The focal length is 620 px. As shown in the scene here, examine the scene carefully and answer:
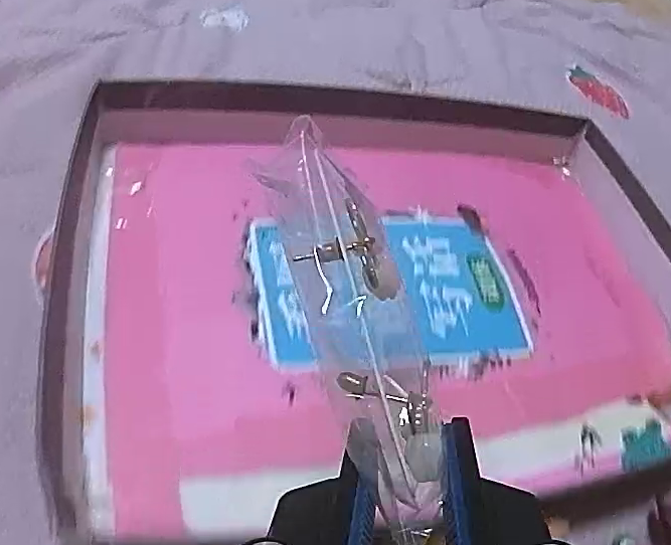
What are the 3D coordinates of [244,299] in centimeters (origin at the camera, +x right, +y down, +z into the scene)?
(-3.9, 1.1, 26.3)

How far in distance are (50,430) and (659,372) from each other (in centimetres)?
27.8

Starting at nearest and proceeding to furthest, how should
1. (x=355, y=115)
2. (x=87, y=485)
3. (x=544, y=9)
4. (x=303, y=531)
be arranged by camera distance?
(x=303, y=531)
(x=87, y=485)
(x=355, y=115)
(x=544, y=9)

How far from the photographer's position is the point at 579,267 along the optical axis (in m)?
0.324

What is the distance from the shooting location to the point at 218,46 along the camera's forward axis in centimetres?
38.4

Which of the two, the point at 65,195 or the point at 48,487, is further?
the point at 65,195

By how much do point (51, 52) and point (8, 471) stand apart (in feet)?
0.846

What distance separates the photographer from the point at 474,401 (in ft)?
0.827

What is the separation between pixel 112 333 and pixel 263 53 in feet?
0.750

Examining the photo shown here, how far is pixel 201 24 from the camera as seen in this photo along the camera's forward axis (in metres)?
0.397

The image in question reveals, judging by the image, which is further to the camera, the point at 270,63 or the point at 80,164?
the point at 270,63

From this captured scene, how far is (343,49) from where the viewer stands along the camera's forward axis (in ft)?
1.366

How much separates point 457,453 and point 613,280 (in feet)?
0.861

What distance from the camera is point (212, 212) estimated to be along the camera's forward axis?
29.3cm

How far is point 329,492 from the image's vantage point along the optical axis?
94mm

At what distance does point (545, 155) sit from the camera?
383 mm

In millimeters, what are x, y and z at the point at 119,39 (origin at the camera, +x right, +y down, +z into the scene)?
(-144, -151, 368)

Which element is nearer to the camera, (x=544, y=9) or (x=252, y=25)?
(x=252, y=25)

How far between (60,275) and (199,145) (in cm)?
12.9

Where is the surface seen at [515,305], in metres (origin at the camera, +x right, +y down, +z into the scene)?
(0.087, 0.016, 0.291)

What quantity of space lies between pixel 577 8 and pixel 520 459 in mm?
566

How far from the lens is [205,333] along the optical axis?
24.7 centimetres

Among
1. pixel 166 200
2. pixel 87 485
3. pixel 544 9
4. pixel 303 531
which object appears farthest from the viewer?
pixel 544 9
